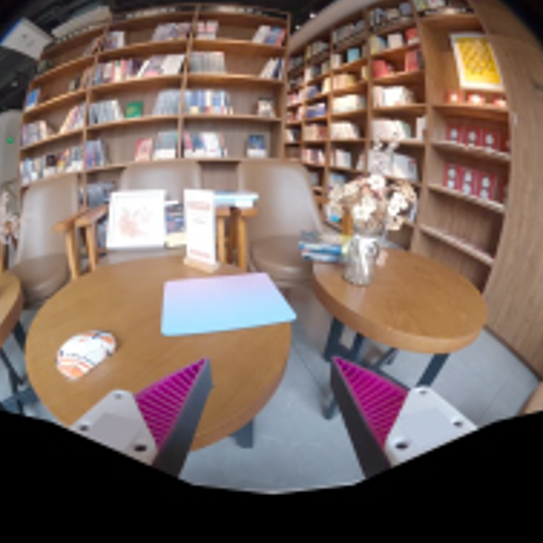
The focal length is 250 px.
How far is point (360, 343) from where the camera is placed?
1.997 ft

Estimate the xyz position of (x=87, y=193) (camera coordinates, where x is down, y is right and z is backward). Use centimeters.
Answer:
(-64.2, -155.1, -161.2)

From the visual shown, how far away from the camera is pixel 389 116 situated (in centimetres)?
201.6

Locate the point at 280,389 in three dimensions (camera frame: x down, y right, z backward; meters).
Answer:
(0.467, 0.033, -0.921)

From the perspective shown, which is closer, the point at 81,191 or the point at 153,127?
the point at 81,191

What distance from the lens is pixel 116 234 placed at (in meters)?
0.989

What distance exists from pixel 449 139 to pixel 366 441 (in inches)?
95.12

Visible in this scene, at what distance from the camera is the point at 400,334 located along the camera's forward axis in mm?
459

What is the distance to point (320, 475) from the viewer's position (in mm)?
572

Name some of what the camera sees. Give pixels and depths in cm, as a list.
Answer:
- round wooden table (124,320): 43.1 cm
- pale blue rectangular mat (228,305): 51.1 cm

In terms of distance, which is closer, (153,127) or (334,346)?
(334,346)

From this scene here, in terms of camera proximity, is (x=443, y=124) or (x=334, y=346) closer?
(x=334, y=346)

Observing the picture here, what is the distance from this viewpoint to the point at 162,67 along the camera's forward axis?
4.400 ft

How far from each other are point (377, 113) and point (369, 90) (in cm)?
29.8

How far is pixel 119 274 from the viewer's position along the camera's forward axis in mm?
596

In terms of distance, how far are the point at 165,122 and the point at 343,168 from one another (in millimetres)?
2056

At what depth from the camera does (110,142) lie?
168.2cm

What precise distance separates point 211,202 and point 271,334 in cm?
35.0
